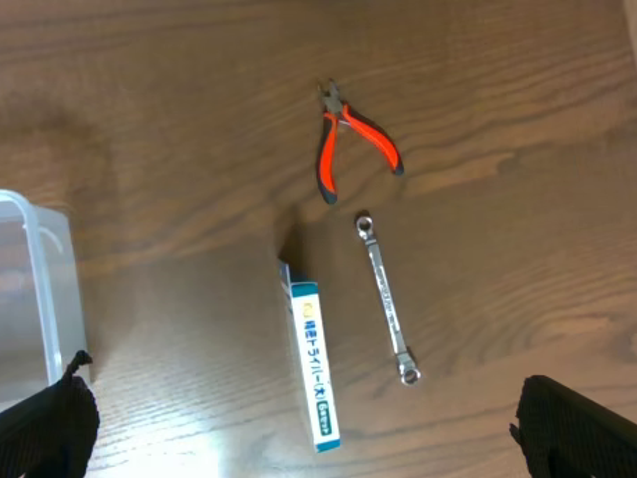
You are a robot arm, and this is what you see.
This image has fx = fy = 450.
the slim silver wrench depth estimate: 43.1 cm
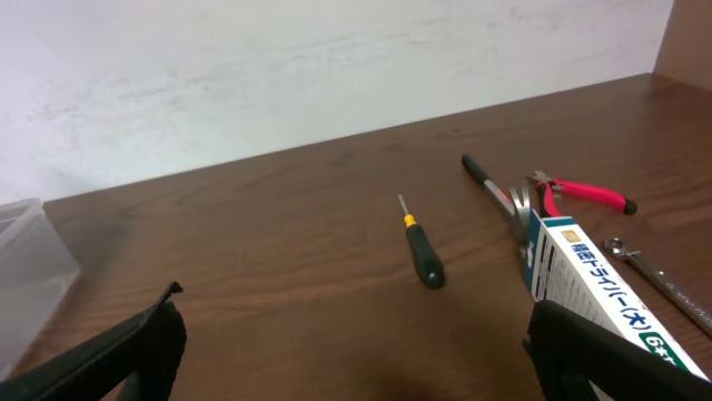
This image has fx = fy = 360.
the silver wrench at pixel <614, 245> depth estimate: 30.7 cm
